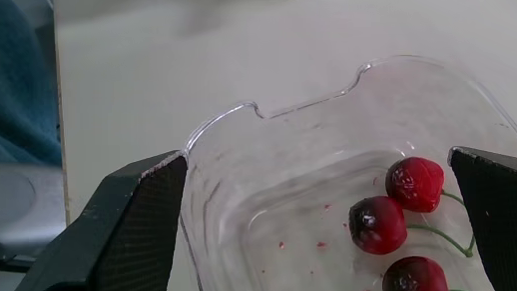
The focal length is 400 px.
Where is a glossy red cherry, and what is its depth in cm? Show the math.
Position in the image: (376, 219)
Edges: (371, 198), (383, 254)
Size in the image = √((383 - 371)² + (254 - 198)²) = 57 px
Real size ≈ 2.9 cm
Depth = focal length × real size / size in the image = 400 × 2.9 / 57 = 20.4 cm
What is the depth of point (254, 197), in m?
0.234
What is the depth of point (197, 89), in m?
0.274
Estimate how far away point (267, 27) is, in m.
0.303
